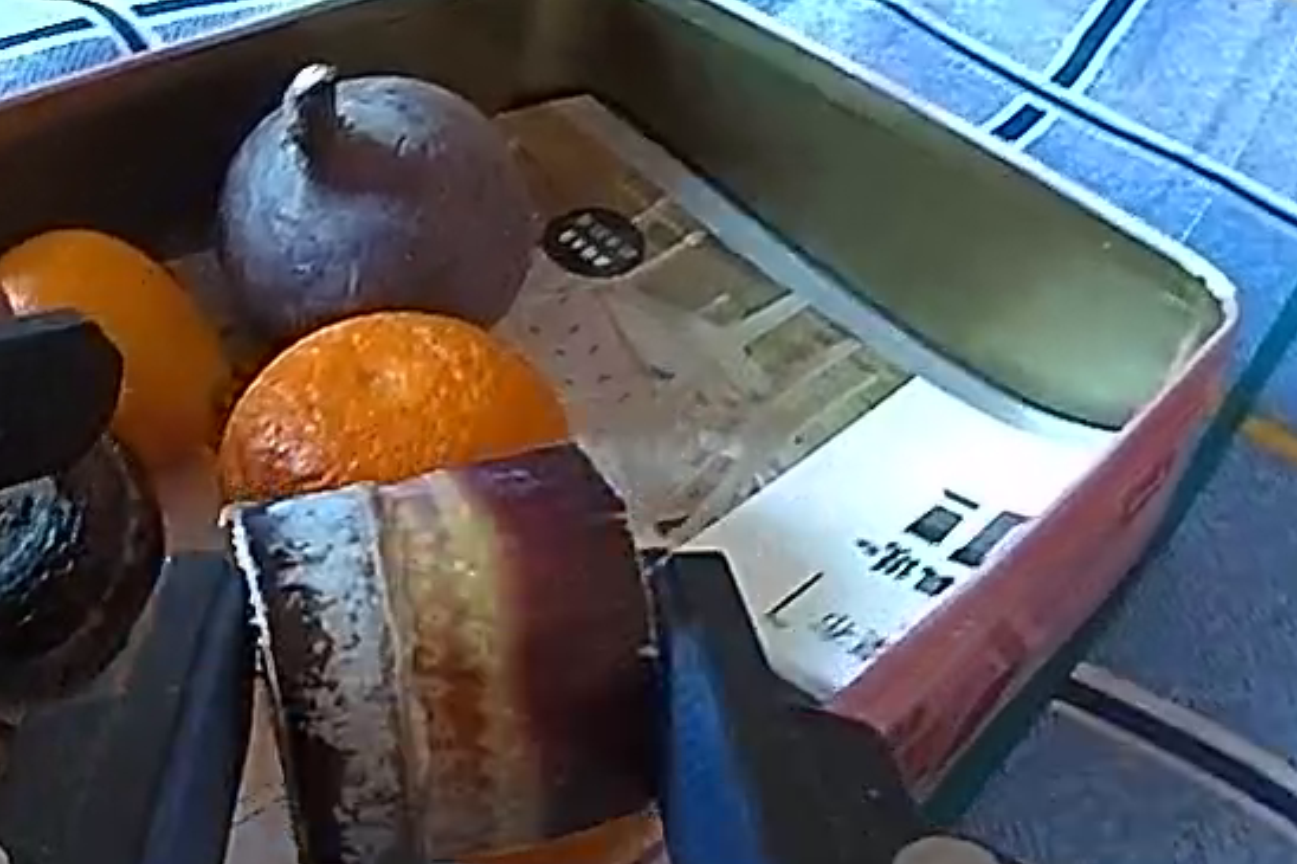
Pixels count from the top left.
(1) Which is safer from a crop that removes the top part of the photo, the oranges located at [394, 396] or the banded purple chunk located at [439, 654]?
Solution: The banded purple chunk
(2) Applying a synthetic depth-of-field filter focused right near the lens, which would lose more detail, the oranges located at [394, 396] or the banded purple chunk located at [439, 654]?
Solution: The oranges
